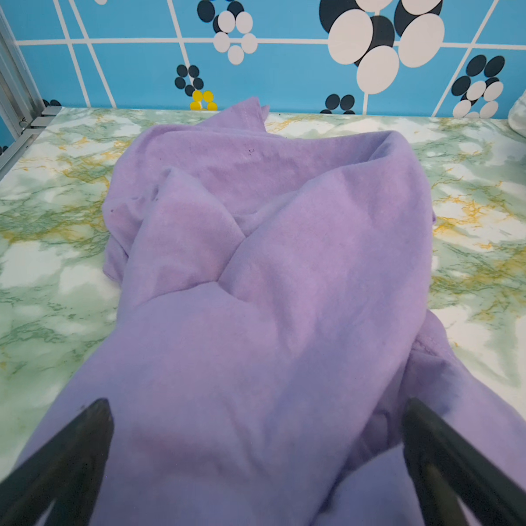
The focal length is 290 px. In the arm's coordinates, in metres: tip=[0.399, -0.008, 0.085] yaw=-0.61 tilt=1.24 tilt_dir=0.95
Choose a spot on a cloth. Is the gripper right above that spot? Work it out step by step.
Cloth: pixel (264, 358)
Spot straight below the gripper: (249, 445)
Error right in the image ≈ 0.008 m
Error up in the image ≈ 0.035 m
Image right, in the arm's axes = (cos(yaw), sin(yaw)) = (cos(-0.61), sin(-0.61)) = (0.820, -0.573)
Image up, in the arm's axes = (-sin(yaw), cos(yaw)) = (0.573, 0.820)
Move = error right * image right + error up * image up = 0.008 * (0.820, -0.573) + 0.035 * (0.573, 0.820) = (0.027, 0.024) m
Target = tip + move = (0.399, -0.008) + (0.027, 0.024) = (0.426, 0.016) m
Distance to move = sqrt(0.027^2 + 0.024^2) = 0.036 m
Lined up (within 0.02 m)? 0.036 >= 0.02, so no
